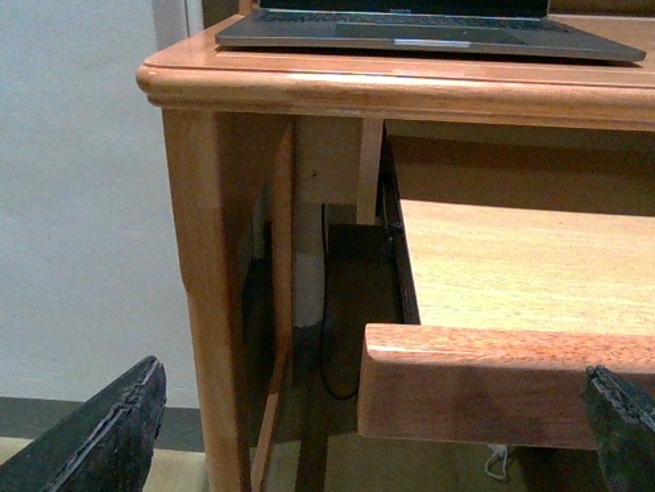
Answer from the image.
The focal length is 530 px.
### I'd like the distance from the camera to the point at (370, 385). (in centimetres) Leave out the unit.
20.2

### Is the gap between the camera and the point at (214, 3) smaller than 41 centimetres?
no

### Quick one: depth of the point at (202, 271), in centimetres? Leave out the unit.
40.5

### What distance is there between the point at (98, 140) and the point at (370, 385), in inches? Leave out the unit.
22.7

